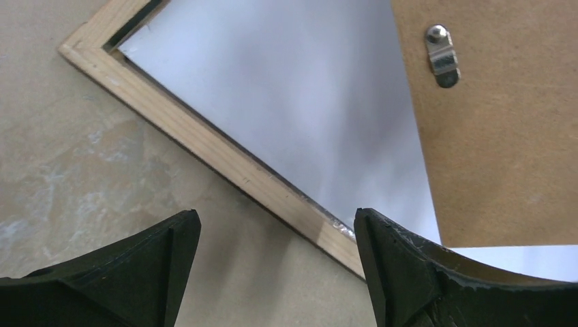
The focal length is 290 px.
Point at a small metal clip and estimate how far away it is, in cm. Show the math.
Position in the image: (438, 39)
Endpoints: (434, 25), (450, 87)
Apparent size = √((450 - 434)² + (87 - 25)²) = 64 px
True size ≈ 2.3 cm
Depth = focal length × true size / apparent size = 290 × 2.3 / 64 = 10.4 cm
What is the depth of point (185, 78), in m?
0.179
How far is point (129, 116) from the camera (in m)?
0.169
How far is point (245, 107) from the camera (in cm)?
18.8
